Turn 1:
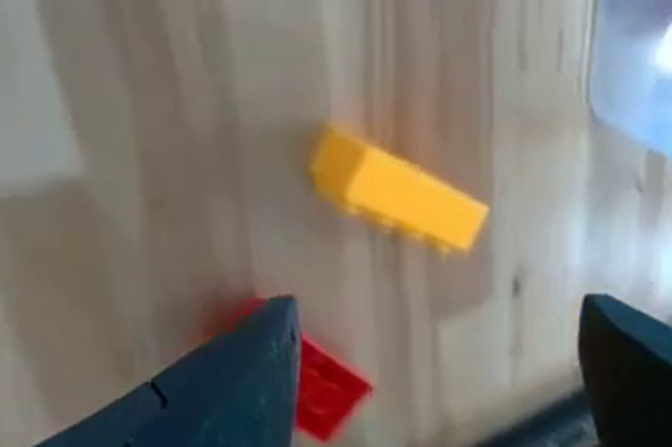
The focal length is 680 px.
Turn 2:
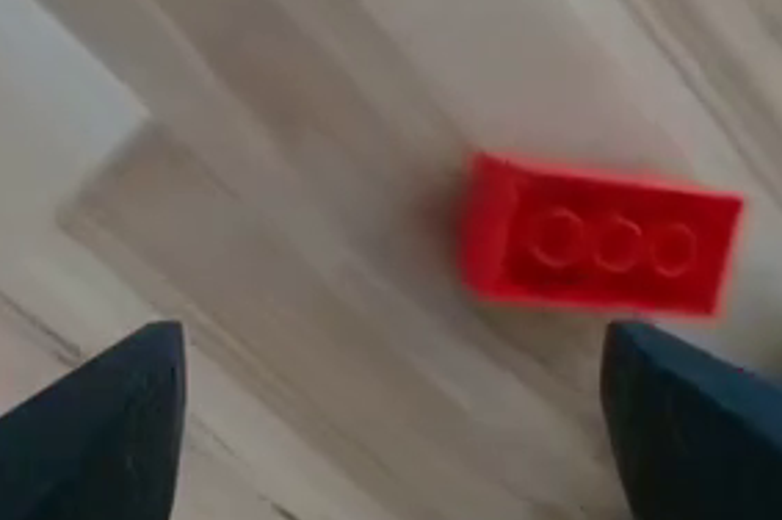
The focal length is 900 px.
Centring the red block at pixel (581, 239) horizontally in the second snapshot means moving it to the left.
